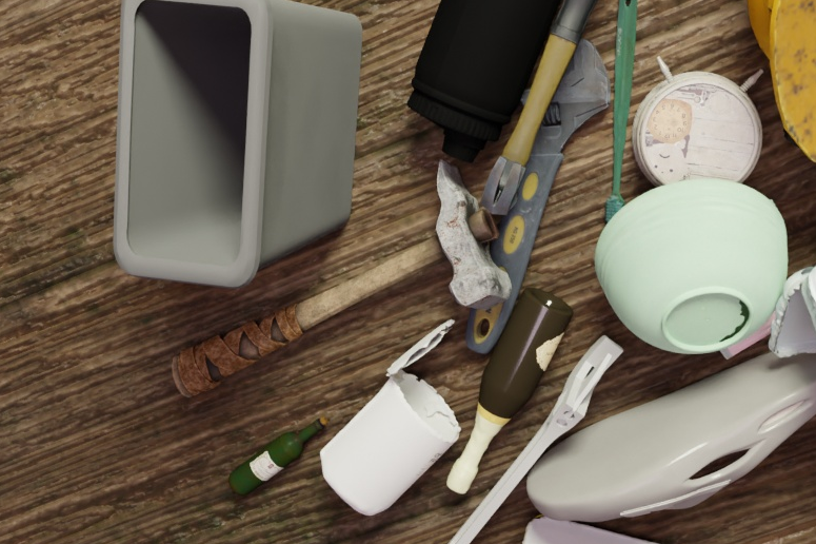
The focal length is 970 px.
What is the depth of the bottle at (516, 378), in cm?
80.5
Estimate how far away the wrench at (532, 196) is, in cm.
79.3
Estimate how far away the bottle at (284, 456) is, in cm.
84.4
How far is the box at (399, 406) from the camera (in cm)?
79.9
